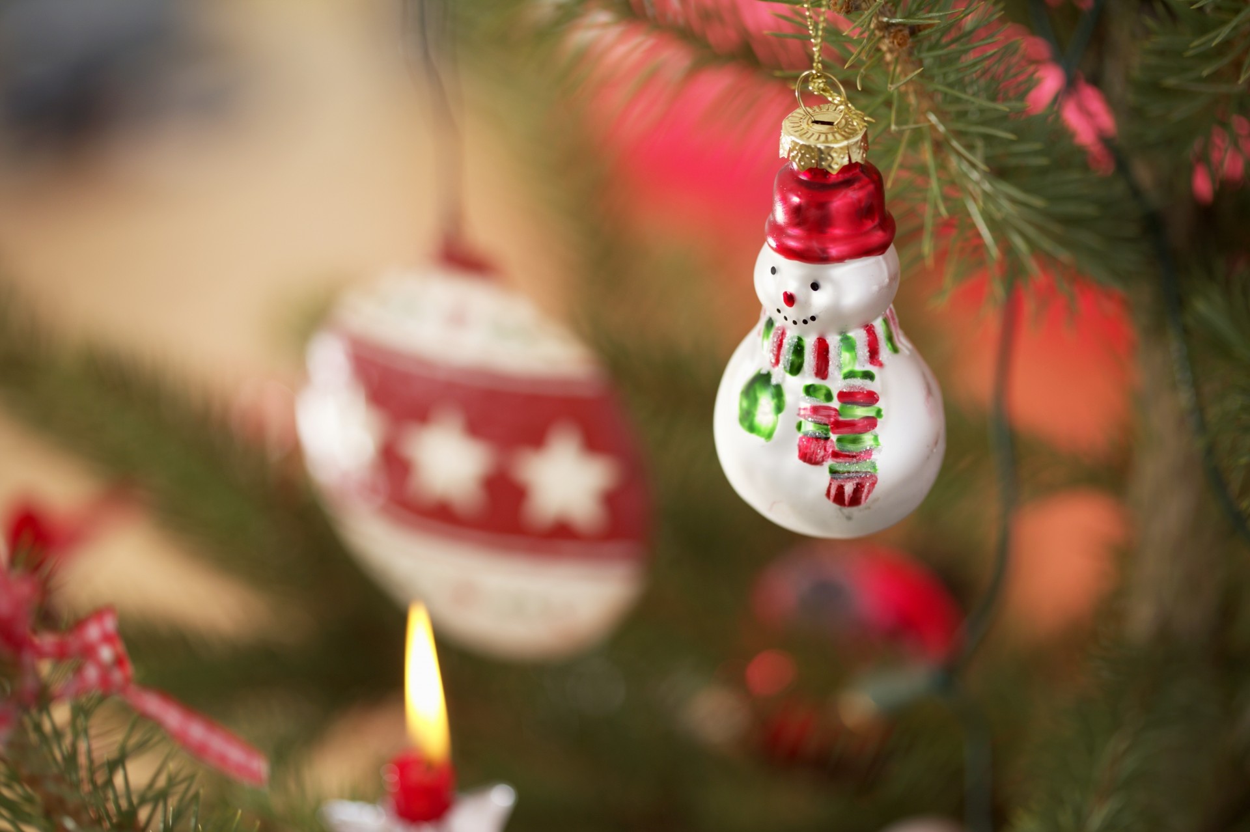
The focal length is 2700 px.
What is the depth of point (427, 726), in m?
0.574
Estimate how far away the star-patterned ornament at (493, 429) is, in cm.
69.0
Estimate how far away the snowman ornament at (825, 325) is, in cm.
52.2
